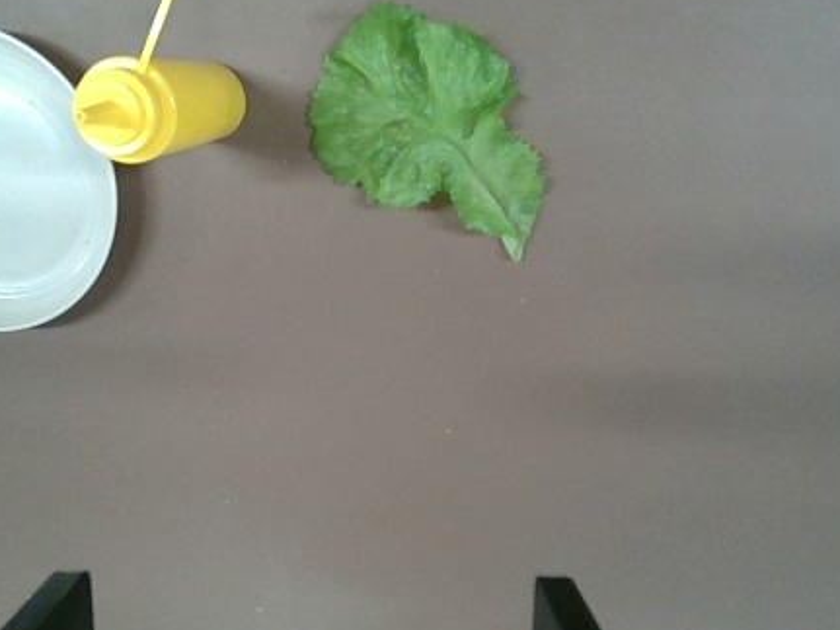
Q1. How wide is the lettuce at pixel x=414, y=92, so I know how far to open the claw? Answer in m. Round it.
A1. Approx. 0.14 metres

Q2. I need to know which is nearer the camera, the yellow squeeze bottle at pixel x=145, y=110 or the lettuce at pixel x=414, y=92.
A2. The yellow squeeze bottle

